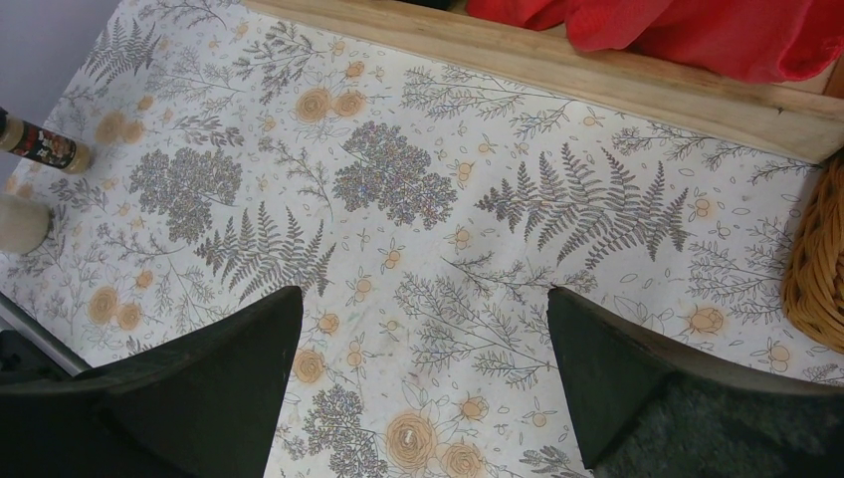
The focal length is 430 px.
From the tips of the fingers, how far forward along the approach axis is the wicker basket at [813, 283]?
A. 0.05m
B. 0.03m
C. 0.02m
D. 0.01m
A. 0.05m
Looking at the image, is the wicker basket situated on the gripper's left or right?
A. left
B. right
B. right
